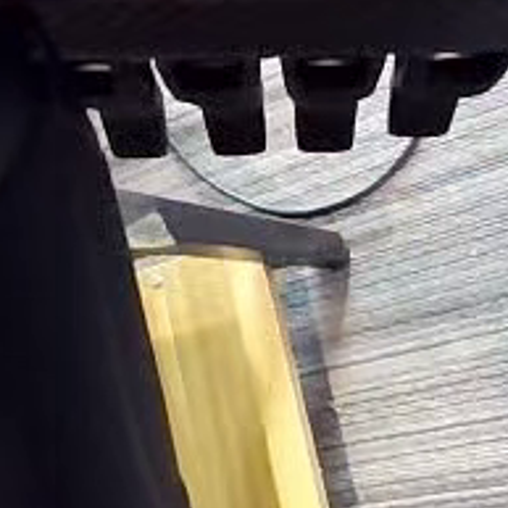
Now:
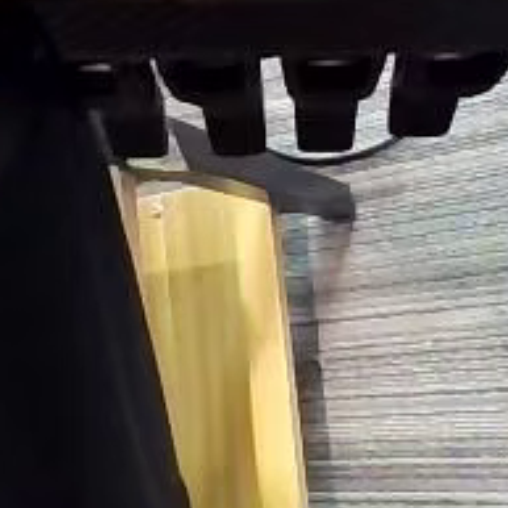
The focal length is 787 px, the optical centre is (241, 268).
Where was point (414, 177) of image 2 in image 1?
[400, 218]
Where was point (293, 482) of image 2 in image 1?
out of view
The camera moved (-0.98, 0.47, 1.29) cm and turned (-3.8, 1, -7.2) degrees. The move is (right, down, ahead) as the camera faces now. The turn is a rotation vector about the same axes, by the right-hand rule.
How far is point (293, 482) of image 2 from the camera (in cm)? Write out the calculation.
Match in image 1: out of view, so can't triangulate
Depth by eye ≈ 51.8 cm
